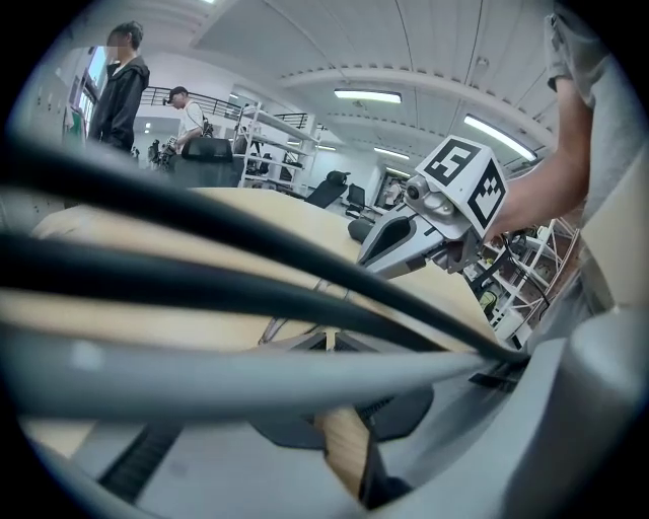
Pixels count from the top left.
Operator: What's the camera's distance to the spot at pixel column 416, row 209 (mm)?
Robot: About 160 millimetres
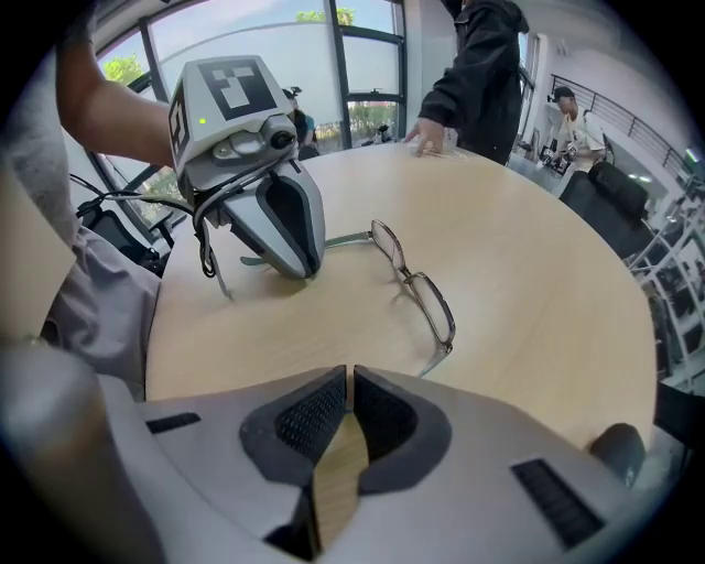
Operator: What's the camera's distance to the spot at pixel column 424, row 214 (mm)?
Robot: About 217 millimetres
